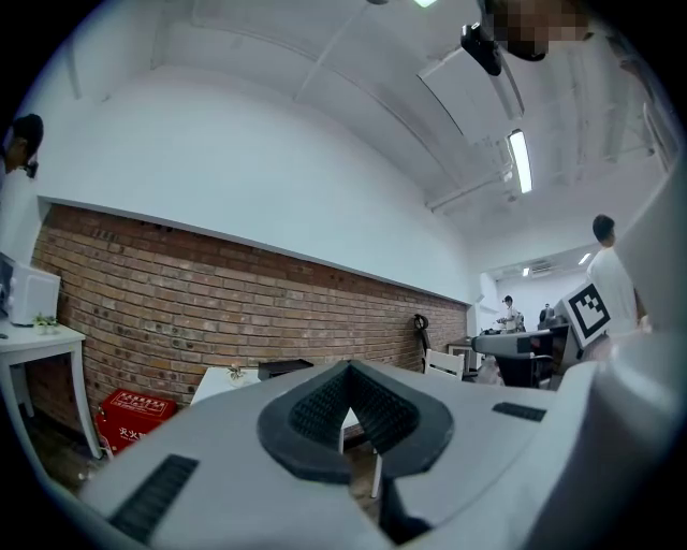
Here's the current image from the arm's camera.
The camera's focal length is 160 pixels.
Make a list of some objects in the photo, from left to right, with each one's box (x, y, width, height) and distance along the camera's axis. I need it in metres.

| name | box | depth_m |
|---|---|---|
| small green plant | [228, 366, 16, 14] | 0.518 |
| black tray | [258, 359, 55, 21] | 0.606 |
| white chair | [424, 349, 41, 32] | 0.994 |

